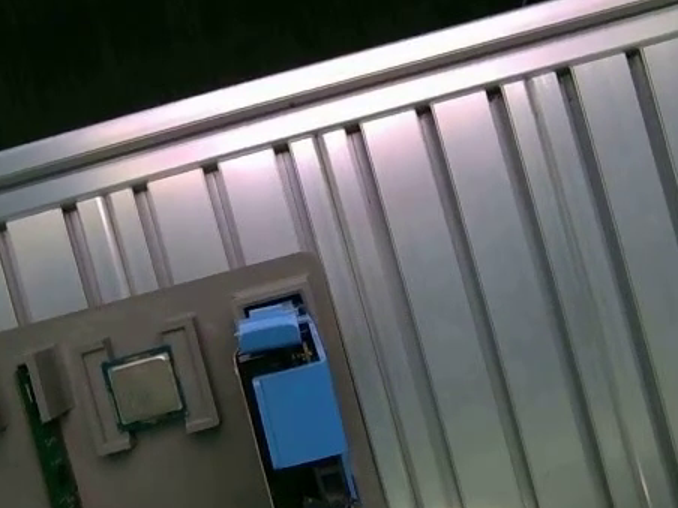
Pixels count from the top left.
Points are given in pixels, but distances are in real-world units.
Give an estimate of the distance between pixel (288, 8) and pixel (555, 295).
91.6 cm
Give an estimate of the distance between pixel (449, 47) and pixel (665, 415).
23.1 cm
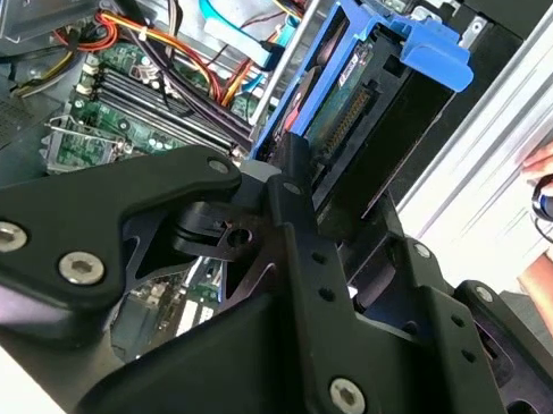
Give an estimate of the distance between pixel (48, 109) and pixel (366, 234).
37.9 cm
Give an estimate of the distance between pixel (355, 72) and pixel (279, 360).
9.0 cm
